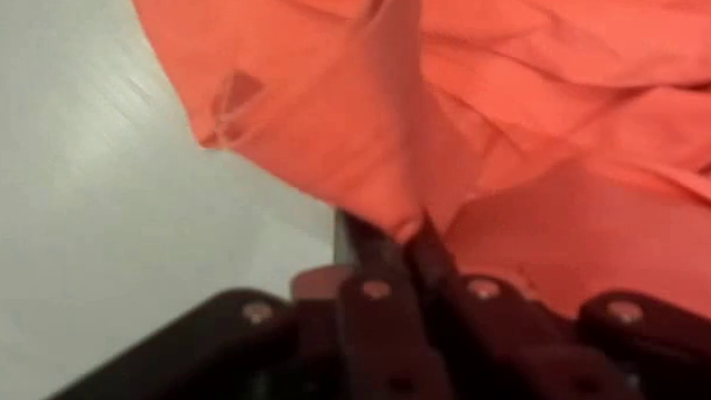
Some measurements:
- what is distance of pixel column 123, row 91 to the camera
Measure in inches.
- Somewhere near 17 inches.
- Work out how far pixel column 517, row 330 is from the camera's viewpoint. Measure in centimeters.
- It's roughly 12 centimeters from the lens.
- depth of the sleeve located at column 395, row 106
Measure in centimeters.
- Looks like 15 centimeters.
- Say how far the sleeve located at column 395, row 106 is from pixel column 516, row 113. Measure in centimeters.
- About 21 centimeters.
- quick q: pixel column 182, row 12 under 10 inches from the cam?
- No
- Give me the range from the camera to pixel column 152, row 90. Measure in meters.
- Looks like 0.42 meters.
